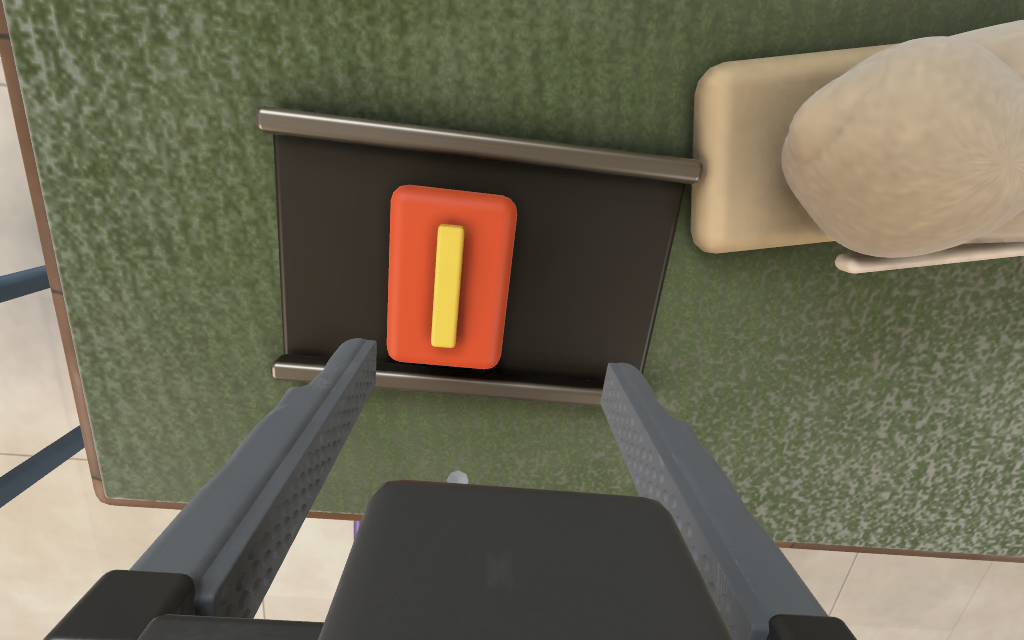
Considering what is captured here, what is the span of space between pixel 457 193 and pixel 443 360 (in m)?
0.084

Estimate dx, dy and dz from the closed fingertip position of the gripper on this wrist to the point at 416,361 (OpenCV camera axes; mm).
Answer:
(-42, 3, 76)

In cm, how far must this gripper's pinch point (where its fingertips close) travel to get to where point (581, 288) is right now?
11.9

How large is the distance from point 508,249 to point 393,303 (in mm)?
62

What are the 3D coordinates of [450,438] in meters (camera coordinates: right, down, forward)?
(-0.040, 0.076, 0.303)

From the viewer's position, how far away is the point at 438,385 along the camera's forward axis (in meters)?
0.270

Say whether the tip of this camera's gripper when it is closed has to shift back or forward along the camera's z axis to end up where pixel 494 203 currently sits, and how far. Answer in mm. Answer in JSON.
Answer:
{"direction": "forward", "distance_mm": 50}

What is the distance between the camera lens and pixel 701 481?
106mm

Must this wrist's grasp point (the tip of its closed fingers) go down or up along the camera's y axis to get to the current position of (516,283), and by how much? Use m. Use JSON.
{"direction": "up", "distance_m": 0.040}

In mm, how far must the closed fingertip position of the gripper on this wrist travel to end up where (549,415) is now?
143

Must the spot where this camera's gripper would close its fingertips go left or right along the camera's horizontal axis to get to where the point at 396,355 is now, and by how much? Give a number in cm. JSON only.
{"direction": "left", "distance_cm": 5.2}

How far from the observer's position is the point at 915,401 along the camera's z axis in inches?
12.07

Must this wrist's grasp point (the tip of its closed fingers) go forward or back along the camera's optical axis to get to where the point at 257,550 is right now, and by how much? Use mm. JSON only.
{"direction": "back", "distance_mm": 88}

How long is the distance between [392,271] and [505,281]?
5.5 centimetres

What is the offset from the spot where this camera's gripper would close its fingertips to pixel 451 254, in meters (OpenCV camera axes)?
(-0.021, -0.049, 0.050)

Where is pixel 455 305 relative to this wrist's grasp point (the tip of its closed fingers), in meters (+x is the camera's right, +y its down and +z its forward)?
(-0.020, -0.026, 0.058)

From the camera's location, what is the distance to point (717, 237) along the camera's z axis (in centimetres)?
24.7

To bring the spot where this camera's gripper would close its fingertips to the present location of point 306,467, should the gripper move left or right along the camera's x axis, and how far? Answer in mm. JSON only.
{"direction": "left", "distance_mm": 38}

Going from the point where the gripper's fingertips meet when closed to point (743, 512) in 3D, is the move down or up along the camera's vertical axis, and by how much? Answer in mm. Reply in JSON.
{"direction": "down", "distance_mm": 21}

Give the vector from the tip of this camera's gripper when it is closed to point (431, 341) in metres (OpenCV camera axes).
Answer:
(-0.033, -0.008, 0.065)
